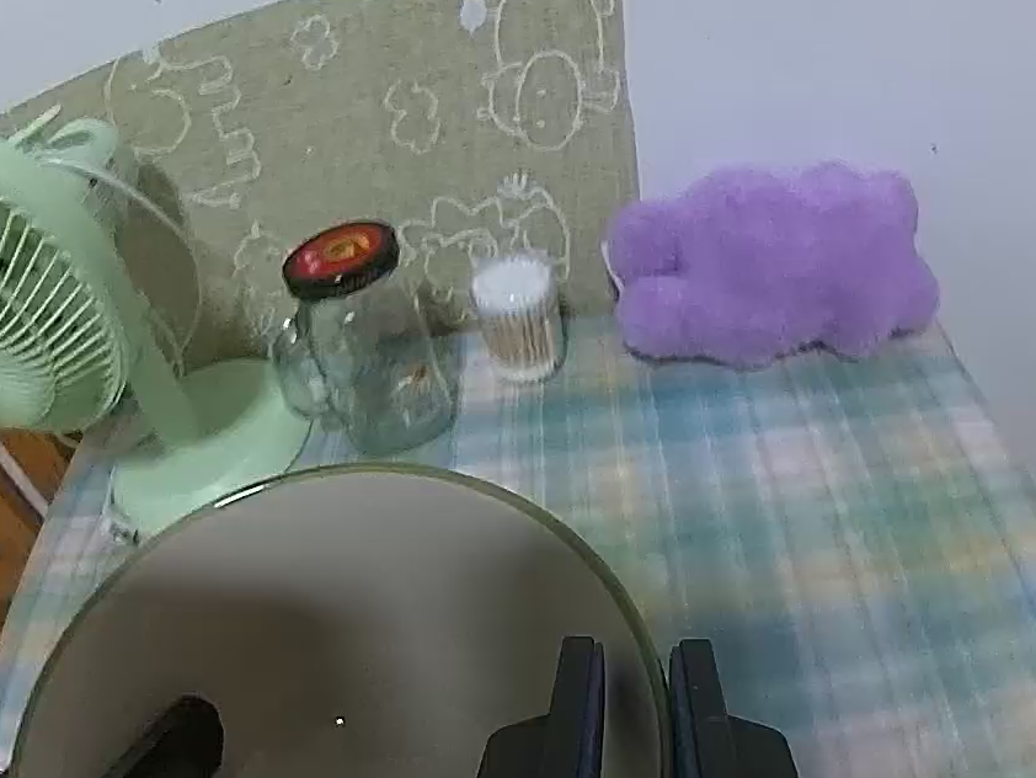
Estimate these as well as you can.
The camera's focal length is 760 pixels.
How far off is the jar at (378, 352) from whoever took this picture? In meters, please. about 0.429 m
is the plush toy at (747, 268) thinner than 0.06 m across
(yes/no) no
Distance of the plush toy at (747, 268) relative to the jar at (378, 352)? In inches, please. about 9.3 in
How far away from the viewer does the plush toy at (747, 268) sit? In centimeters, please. about 47.5 cm
